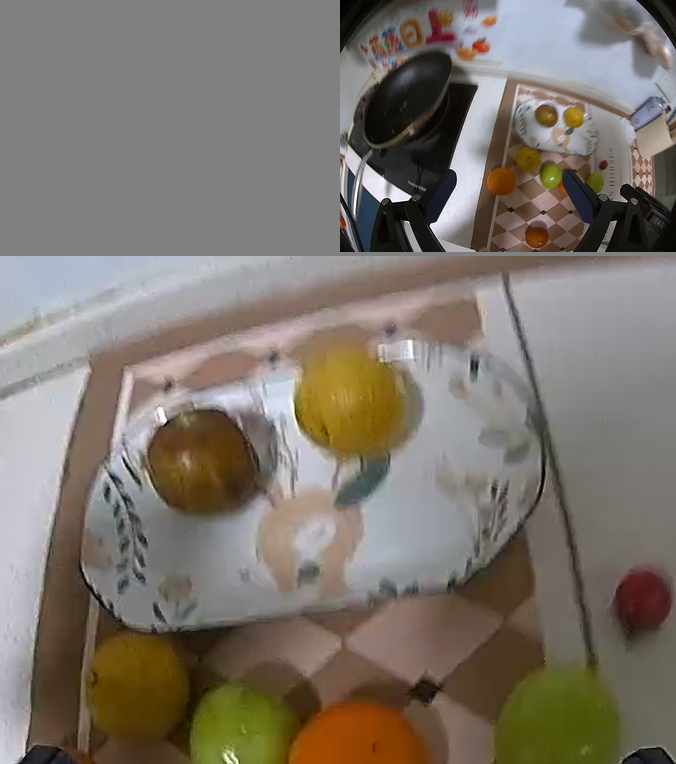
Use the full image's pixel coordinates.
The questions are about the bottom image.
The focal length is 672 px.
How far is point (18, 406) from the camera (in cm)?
51.3
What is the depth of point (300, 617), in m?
0.36
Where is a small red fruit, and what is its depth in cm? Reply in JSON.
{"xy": [644, 601], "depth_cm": 28.6}
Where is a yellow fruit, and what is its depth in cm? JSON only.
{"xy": [137, 683], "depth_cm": 31.5}
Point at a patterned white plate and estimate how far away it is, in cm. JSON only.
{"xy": [437, 523], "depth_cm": 34.8}
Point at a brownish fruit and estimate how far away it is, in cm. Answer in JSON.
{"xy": [203, 461], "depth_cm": 34.7}
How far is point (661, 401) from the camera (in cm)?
34.7
